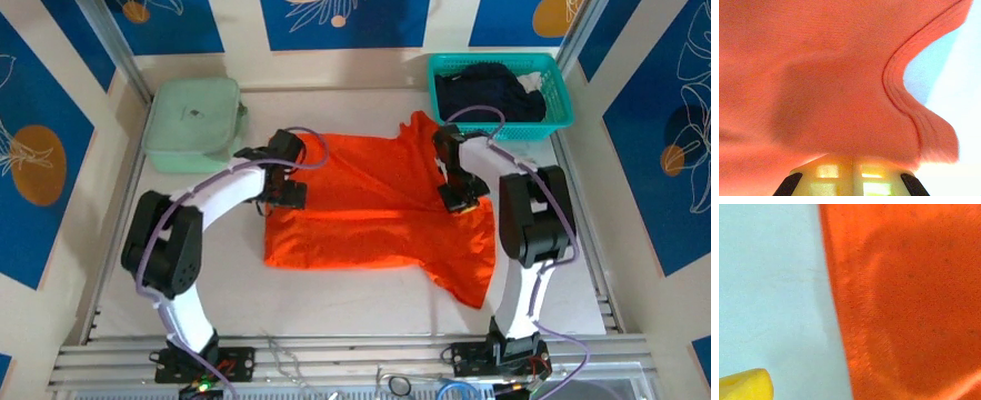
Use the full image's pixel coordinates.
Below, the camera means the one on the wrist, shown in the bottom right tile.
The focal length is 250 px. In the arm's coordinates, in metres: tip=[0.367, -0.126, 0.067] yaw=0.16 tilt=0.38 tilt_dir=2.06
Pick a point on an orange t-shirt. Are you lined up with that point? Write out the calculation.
Orange t-shirt: pixel (956, 282)
Spot straight below the gripper: (900, 342)
Error right in the picture ≈ 0.030 m
Error up in the picture ≈ 0.034 m
Picture right, in the arm's axes = (cos(yaw), sin(yaw)) = (cos(0.16), sin(0.16)) = (0.987, 0.159)
Picture up, in the arm's axes = (-sin(yaw), cos(yaw)) = (-0.159, 0.987)
Move = error right · picture right + error up · picture up = 0.030 · (0.987, 0.159) + 0.034 · (-0.159, 0.987) = (0.024, 0.038) m
Target = tip + move = (0.367, -0.126) + (0.024, 0.038) = (0.391, -0.088) m
Length of the move = √(0.024² + 0.038²) = 0.045 m
Lined up (within 0.02 m)? 0.045 ≥ 0.02, so no
